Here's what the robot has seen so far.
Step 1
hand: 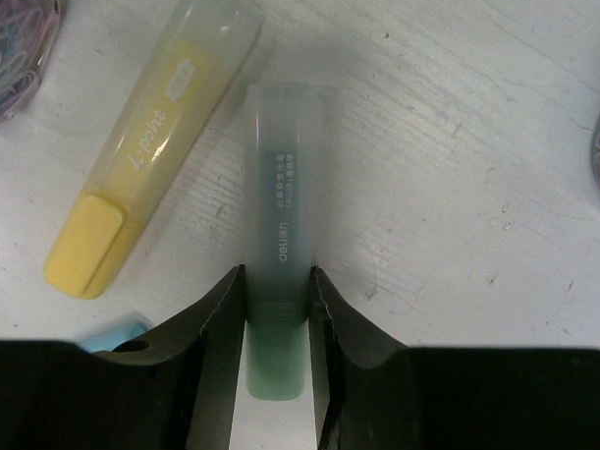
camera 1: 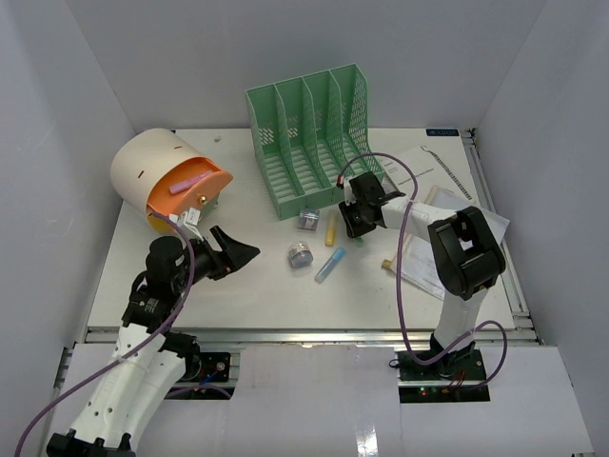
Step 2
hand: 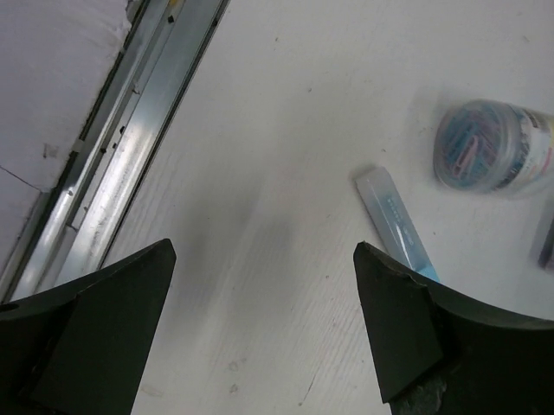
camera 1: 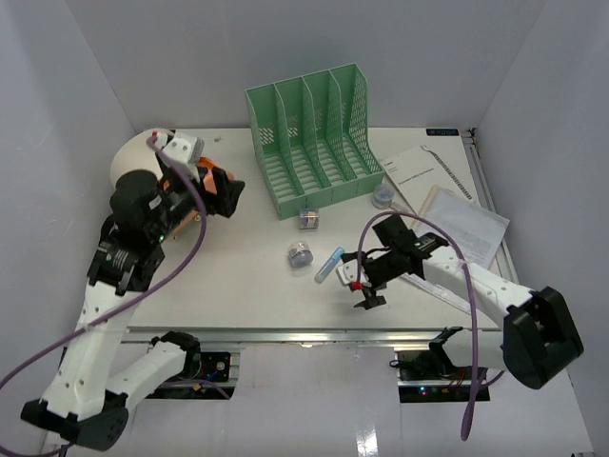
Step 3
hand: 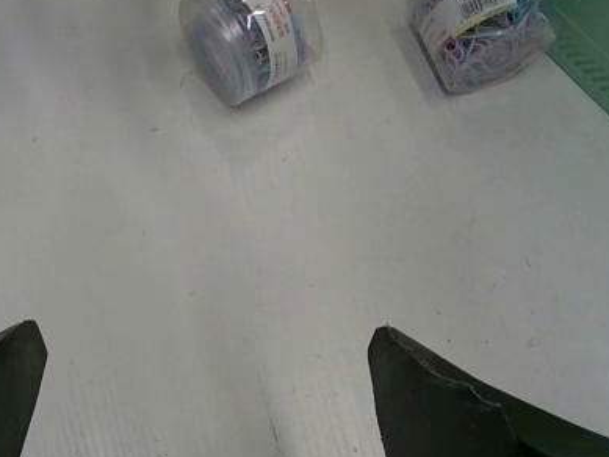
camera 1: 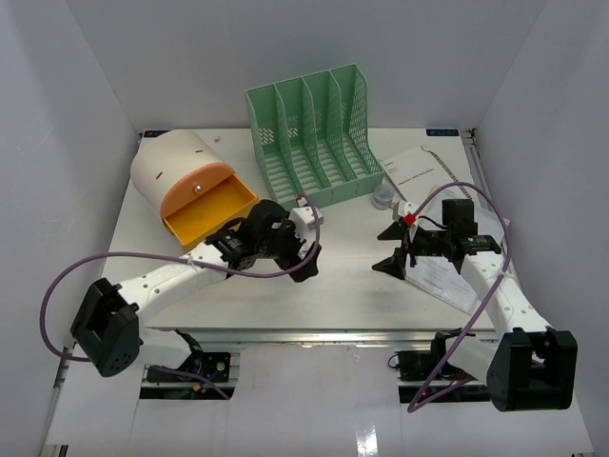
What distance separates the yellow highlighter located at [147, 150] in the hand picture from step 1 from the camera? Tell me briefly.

Close to 12.2 cm.

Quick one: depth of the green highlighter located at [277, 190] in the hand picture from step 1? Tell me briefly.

Roughly 12.5 cm.

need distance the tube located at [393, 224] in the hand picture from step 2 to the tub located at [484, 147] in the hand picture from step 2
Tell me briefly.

About 7.1 cm.

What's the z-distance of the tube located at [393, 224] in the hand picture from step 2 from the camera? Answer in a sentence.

It's 22.6 cm away.

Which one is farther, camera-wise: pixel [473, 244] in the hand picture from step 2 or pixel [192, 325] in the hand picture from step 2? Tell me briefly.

Pixel [473, 244] in the hand picture from step 2, by depth.

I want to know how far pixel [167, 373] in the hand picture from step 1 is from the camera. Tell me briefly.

Around 5.2 cm.

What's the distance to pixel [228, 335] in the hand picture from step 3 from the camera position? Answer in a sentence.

It's about 28.9 cm away.

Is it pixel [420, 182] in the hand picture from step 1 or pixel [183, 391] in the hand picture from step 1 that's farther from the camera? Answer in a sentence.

Pixel [420, 182] in the hand picture from step 1 is the more distant one.

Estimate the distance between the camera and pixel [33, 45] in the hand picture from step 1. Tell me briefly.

Roughly 11.4 cm.

